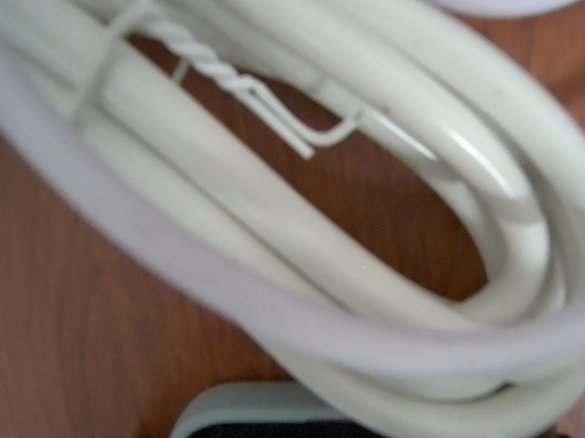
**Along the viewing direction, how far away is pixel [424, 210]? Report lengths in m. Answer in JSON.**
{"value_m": 0.079}

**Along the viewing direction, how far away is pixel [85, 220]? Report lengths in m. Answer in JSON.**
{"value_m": 0.090}

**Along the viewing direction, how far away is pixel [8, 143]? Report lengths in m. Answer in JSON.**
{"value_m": 0.087}

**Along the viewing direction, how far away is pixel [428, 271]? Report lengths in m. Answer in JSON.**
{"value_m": 0.082}

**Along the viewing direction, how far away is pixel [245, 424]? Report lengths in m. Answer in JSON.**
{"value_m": 0.088}

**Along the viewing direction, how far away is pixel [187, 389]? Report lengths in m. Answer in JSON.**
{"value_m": 0.097}

